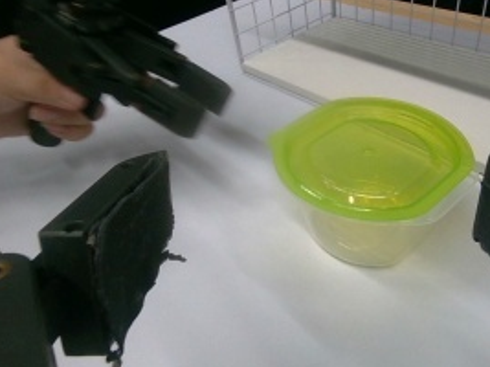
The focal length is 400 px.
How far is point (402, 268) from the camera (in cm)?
23.1
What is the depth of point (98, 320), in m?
0.07
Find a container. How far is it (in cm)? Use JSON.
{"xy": [375, 162], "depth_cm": 22.3}
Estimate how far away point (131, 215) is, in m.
0.07
